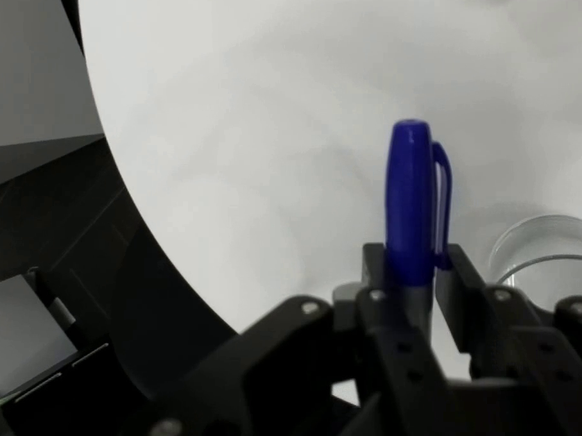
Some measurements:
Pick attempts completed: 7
What's the camera depth reading for the blue pen near (409, 196)? Answer: 5.9 inches.
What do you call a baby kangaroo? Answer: A joey
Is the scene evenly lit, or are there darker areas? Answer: Bright tabletop, dark surroundings
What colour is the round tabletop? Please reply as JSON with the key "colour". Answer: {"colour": "white"}
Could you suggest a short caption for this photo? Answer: Gripper holding a pen above a white table
I'm checking: the spot at pixel (14, 331) further than 90 inches from the camera? True or false? Answer: False.
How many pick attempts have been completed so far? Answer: So far, 7 pick attempts have been completed.
